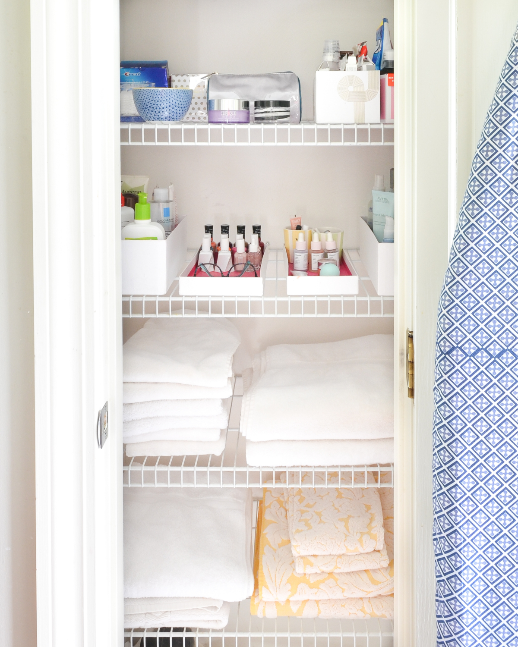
Q1. Kindly provide the distance between the white storage bin at pixel x=222, y=281 and the yellow patterned towel at pixel x=316, y=605. Measure in feet.
A1. 2

Q2. Could you estimate how far the white plastic organizer bin at pixel x=154, y=262 is from the camera? Measure in feet.
A2. 6

Q3. Quick sanity check: the folded white towel at pixel x=326, y=387 more than 3 ft out from the camera?
A3. yes

